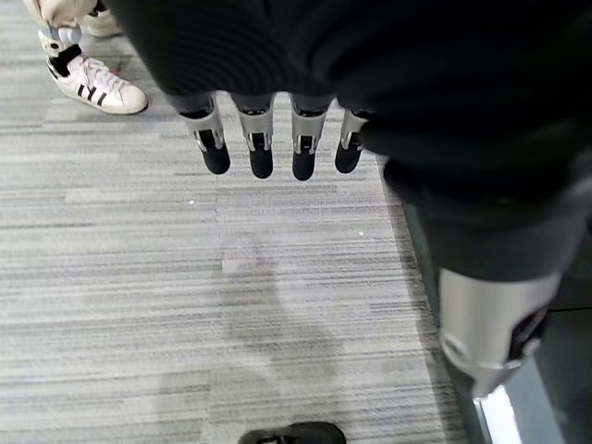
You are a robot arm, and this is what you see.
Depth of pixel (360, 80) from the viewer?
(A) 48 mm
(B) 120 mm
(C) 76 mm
A
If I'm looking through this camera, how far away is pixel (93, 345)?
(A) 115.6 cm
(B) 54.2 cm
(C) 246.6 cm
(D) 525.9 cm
B
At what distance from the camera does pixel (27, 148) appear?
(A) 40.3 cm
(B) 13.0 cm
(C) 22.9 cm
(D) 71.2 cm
D
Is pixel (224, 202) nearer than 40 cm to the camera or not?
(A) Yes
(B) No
B
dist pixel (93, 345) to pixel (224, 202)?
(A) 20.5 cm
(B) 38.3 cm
B
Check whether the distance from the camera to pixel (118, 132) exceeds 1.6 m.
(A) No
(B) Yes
A
